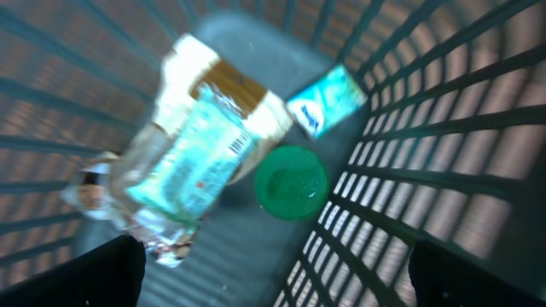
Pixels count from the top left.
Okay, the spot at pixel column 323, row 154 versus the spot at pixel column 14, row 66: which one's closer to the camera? the spot at pixel column 14, row 66
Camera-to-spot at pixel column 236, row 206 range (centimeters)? 32.1 cm
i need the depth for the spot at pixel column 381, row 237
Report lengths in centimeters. 18.5 cm
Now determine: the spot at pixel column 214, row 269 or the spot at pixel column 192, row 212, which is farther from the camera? the spot at pixel column 214, row 269
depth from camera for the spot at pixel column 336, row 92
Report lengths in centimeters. 30.2 cm
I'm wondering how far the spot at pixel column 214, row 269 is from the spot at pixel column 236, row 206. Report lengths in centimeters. 7.6 cm
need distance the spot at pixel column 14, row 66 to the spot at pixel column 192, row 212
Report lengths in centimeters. 17.2 cm
